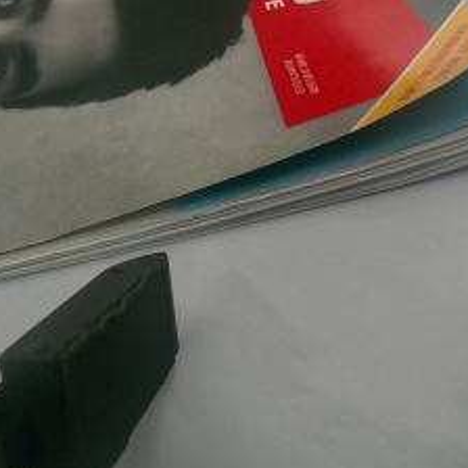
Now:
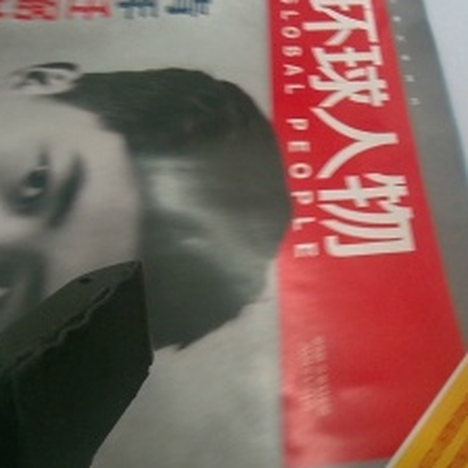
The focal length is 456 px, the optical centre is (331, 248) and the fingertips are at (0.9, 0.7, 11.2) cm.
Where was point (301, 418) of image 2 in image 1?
[294, 99]
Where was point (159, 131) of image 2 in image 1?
out of view
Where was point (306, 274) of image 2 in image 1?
[277, 18]
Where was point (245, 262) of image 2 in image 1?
[220, 22]
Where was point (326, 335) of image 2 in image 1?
[304, 51]
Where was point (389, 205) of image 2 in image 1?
out of view
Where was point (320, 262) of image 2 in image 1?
[288, 9]
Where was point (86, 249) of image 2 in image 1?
[69, 33]
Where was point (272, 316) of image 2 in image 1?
[253, 49]
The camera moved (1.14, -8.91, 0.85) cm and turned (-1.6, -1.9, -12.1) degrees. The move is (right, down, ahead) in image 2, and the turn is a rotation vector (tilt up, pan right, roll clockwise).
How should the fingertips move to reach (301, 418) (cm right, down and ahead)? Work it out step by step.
Same point in image 1: (294, 99)
Lens distortion: small
Corrected for the turn = (294, 99) rotated by (1.6, 1.9, 12.1) degrees = (342, 82)
Disparity in y = 82 − 418 = -336 px
Pixels from centre = 82 − 248 = -166 px
Depth = (focal length × move down − pixels from centre × move ahead) / disparity = (456 × (-8.91) − (-166) × 0.85) / (-336) = (-4062.96 − (-141.1)) / (-336) = -3921.86 / (-336) = 11.7 cm
Right of the camera = (x − centre x) × depth / focal length = (301 − 331) × 11.7 / 456 = -0.8 cm
Down from the camera = (y − centre y) × depth / focal length = (418 − 248) × 11.7 / 456 = 4.4 cm
From the fingertips = (right, down, depth) − fingertips = (-0.8, 4.4, 11.7) − (0.9, 0.7, 11.2) = (-1.7, 3.7, 0.5) cm
Would closing now pinch that exact spot? no
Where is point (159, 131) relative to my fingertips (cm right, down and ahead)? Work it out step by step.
Same point in image 1: out of view, so can't triangulate
Estimated depth ≈ 15.8 cm
Right of the camera = (x − centre x) × depth / focal length = (159 − 331) × 15.8 / 456 = -6.0 cm
Down from the camera = (y − centre y) × depth / focal length = (131 − 248) × 15.8 / 456 = -4.1 cm
From the fingertips = (right, down, depth) − fingertips = (-6.0, -4.1, 15.8) − (0.9, 0.7, 11.2) = (-6.9, -4.8, 4.6) cm
Would closing now pinch that exact spot? no
